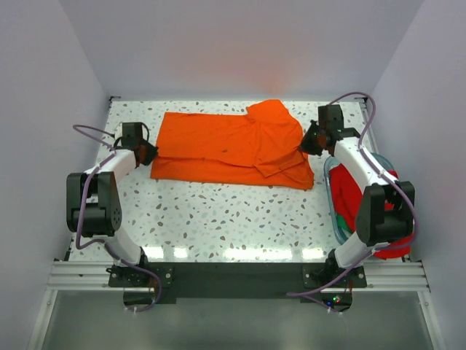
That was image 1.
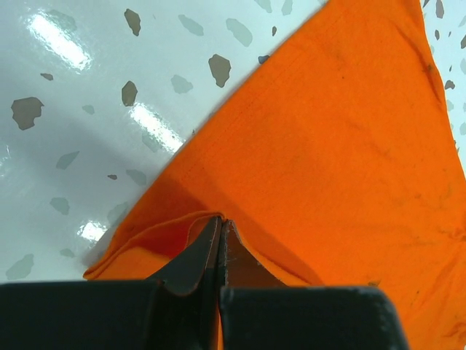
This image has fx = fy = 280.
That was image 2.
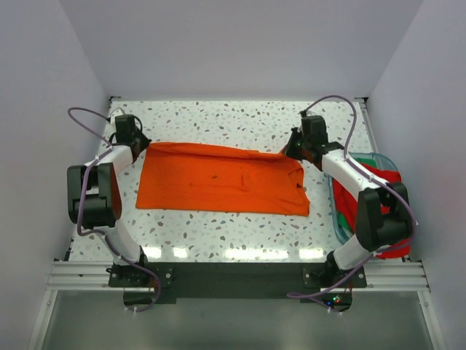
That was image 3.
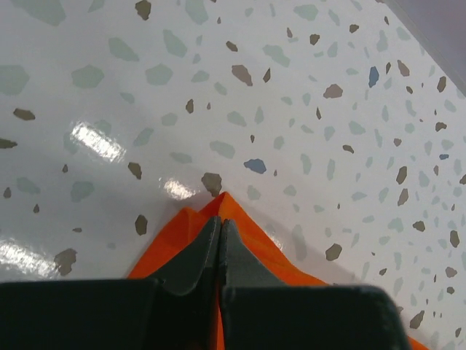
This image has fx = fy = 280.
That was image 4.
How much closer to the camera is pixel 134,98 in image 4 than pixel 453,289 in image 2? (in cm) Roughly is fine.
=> 24 cm
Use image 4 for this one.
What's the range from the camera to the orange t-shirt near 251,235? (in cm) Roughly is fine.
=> approximately 22 cm
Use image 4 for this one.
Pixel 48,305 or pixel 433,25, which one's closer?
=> pixel 48,305
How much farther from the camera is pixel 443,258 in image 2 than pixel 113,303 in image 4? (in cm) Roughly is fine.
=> 36 cm
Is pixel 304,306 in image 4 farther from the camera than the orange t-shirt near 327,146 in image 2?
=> nope
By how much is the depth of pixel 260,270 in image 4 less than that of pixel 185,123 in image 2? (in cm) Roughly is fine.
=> 10 cm
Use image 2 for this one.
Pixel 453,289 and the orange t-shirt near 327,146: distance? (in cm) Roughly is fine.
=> approximately 38 cm
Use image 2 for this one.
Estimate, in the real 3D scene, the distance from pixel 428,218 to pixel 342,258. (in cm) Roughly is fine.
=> approximately 15 cm
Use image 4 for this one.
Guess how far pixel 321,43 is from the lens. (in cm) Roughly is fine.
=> approximately 25 cm
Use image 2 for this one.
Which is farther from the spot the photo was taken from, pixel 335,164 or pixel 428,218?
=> pixel 428,218
